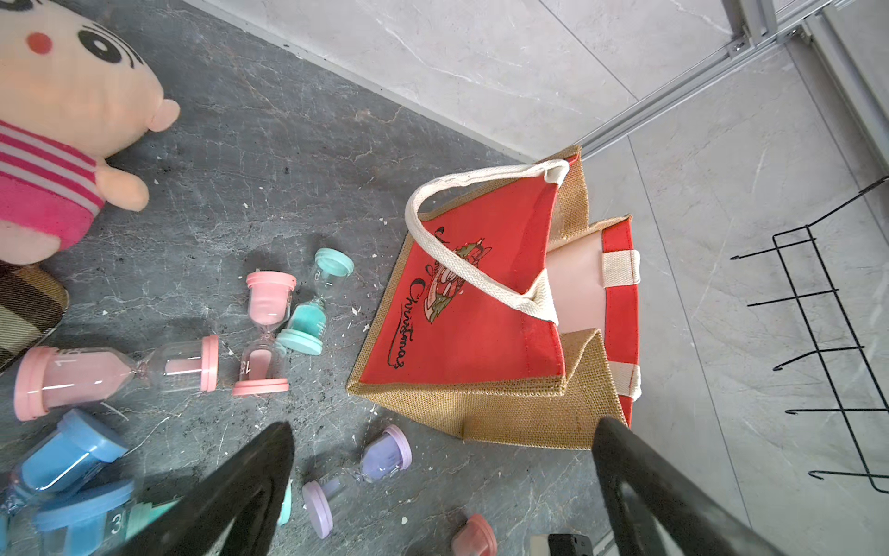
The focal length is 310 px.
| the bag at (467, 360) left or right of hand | right |
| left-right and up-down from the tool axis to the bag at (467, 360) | right 2 cm; down 9 cm |
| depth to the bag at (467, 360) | 26 cm |
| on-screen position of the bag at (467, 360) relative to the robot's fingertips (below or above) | above |
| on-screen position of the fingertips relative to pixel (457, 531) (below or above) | above |
